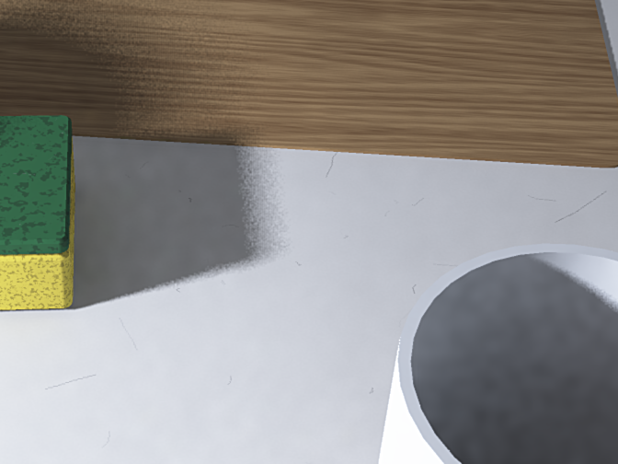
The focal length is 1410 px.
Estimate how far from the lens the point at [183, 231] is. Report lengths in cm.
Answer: 47.2 cm
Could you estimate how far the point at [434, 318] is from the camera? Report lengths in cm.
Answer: 33.4 cm
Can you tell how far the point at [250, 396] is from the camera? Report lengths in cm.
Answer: 42.2 cm
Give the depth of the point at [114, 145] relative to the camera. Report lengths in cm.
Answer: 50.1 cm
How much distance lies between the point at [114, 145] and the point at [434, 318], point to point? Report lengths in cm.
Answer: 20.1 cm
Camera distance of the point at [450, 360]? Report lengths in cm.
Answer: 35.6 cm
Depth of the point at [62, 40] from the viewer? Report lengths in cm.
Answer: 54.2 cm
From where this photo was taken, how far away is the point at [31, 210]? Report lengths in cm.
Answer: 42.9 cm
